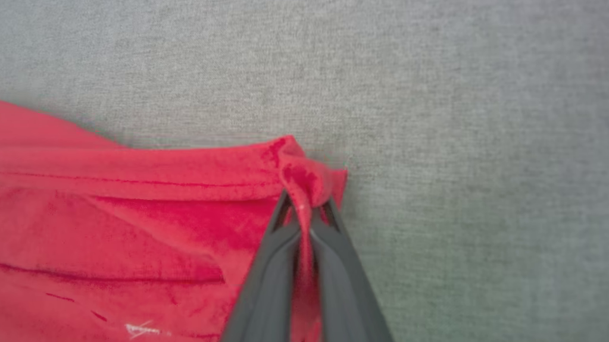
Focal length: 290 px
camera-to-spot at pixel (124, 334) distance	13.3 centimetres
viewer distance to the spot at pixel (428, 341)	10.7 centimetres
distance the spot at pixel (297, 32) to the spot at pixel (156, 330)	15.4 centimetres
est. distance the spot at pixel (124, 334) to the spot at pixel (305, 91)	14.2 centimetres
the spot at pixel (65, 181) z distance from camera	15.7 centimetres
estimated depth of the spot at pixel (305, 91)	13.4 centimetres
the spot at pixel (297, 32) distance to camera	14.2 centimetres
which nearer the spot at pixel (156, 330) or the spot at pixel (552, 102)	the spot at pixel (552, 102)
